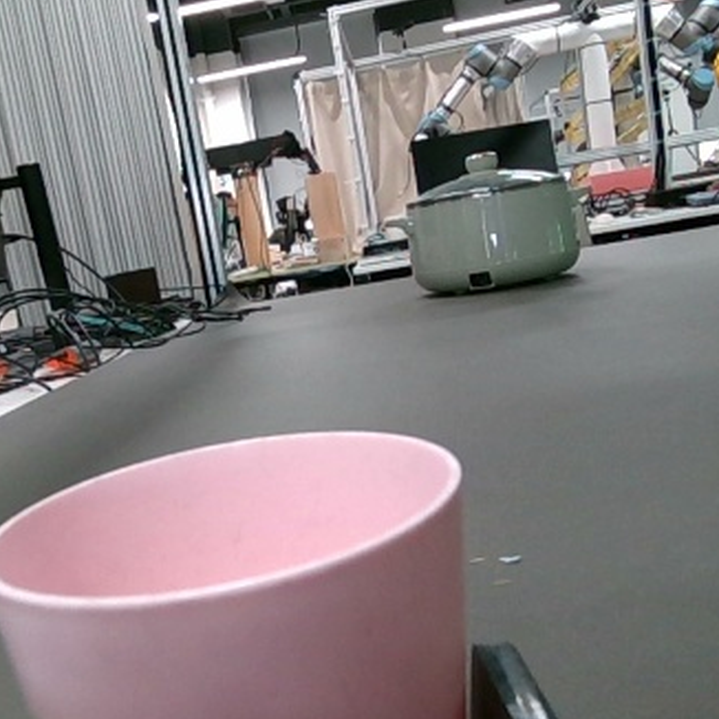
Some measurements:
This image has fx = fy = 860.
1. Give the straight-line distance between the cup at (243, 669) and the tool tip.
7 cm
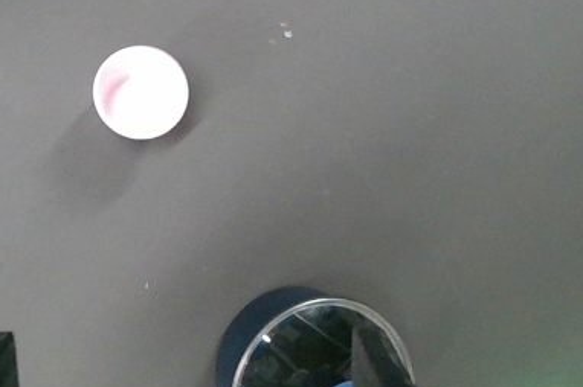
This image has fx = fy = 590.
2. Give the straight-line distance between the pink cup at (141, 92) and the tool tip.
35 cm
